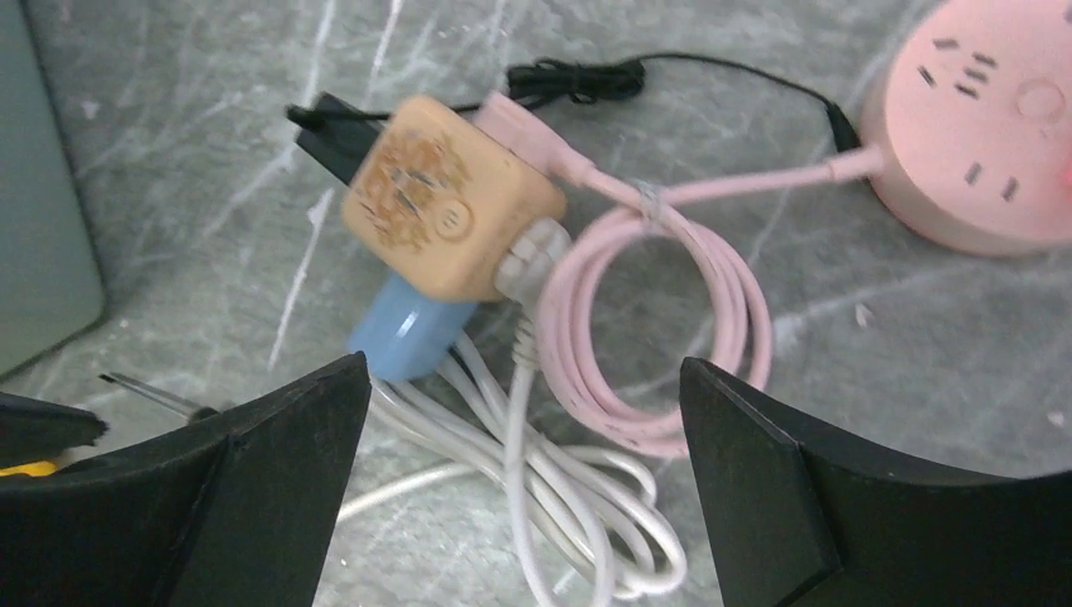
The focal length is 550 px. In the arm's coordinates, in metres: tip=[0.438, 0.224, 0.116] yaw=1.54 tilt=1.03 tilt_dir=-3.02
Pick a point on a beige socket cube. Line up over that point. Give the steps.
Beige socket cube: pixel (448, 196)
Spot straight below the gripper: (562, 371)
Offset right in the picture ≈ -0.033 m
Offset up in the picture ≈ 0.058 m
Picture right, in the arm's axes = (cos(yaw), sin(yaw)) = (cos(1.54), sin(1.54)) = (0.031, 1.000)
Picture up, in the arm's axes = (-sin(yaw), cos(yaw)) = (-1.000, 0.031)
Move = offset right * picture right + offset up * picture up = -0.033 * (0.031, 1.000) + 0.058 * (-1.000, 0.031) = (-0.059, -0.031) m
Goal = tip + move = (0.438, 0.224) + (-0.059, -0.031) = (0.379, 0.193) m
Length of the move = sqrt((-0.059)^2 + (-0.031)^2) = 0.067 m
Lined up already (within 0.02 m)? 0.067 >= 0.02, so no
